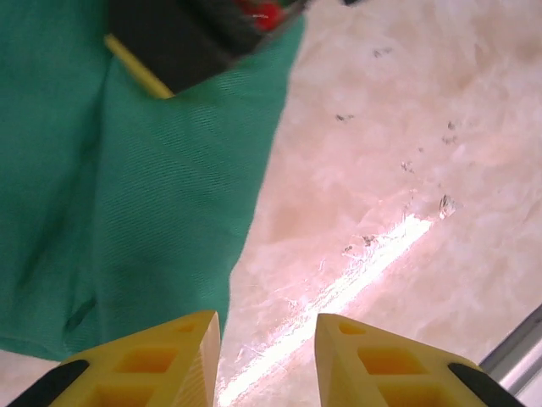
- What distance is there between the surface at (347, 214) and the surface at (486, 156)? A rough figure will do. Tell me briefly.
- ~4 in
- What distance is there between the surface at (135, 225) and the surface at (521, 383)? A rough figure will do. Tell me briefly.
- ~11 in
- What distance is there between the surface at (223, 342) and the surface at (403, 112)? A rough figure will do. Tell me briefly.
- ~8 in
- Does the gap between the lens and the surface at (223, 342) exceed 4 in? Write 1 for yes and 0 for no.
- 1
